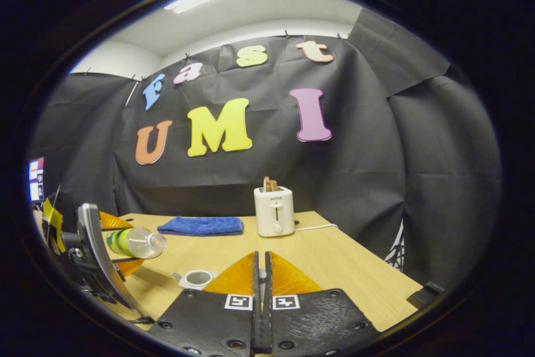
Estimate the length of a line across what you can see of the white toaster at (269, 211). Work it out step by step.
Actual span ≈ 12.4 cm
Endpoints: (255, 212), (293, 210)
Span in pixels = √((293 − 255)² + (212 − 210)²) = 38 px
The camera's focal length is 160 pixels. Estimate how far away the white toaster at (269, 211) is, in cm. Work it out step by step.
Depth = focal length × actual span / span in pixels = 160 × 12.4 / 38 = 52.2 cm
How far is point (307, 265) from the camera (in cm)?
31.6
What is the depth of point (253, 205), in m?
0.75
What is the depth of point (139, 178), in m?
0.78
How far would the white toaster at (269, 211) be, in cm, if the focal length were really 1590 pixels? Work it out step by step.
Depth = focal length × actual span / span in pixels = 1590 × 12.4 / 38 = 518.8 cm
